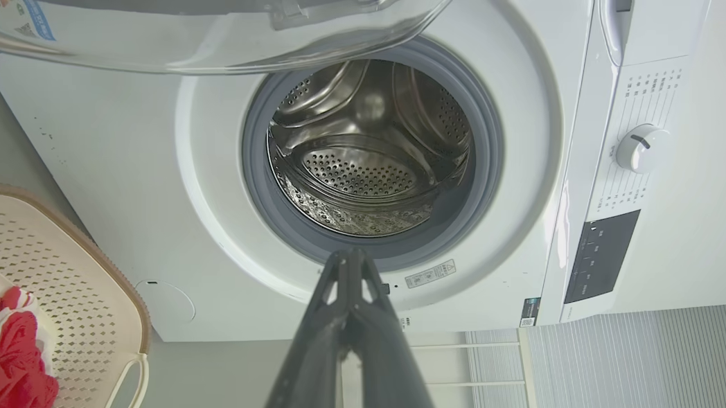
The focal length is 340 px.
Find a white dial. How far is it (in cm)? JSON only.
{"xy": [645, 145], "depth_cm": 40.3}
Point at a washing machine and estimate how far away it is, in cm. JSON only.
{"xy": [436, 135], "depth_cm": 77.4}
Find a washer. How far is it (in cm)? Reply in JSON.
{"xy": [150, 140], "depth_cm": 43.8}
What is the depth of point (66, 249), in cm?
40.3
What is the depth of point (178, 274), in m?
0.567
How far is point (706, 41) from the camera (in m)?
0.359
